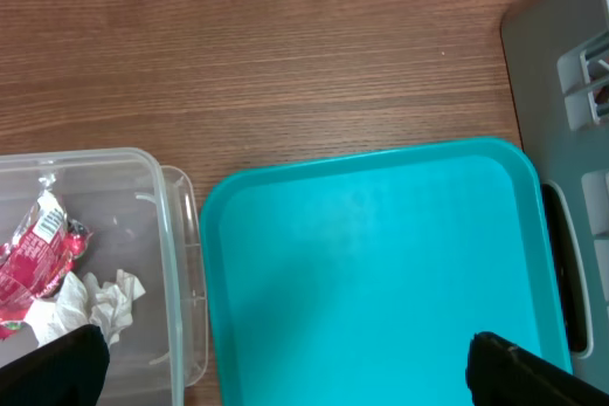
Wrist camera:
what is distance of the red wrapper to the camera
Use cm.
=> 29.7 cm
what is distance of the teal tray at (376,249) to the camera
Use cm.
=> 34.3 cm
How far is the teal tray laterally from where the fingertips are in cm?
=> 8.0 cm to the right
Align with the red wrapper: left or right?
=> left
